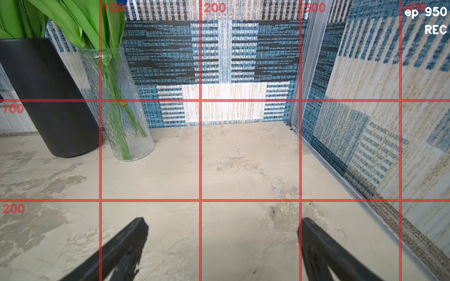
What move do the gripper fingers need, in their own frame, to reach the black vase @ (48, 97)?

left 31.9 cm; up 2.0 cm; forward 23.6 cm

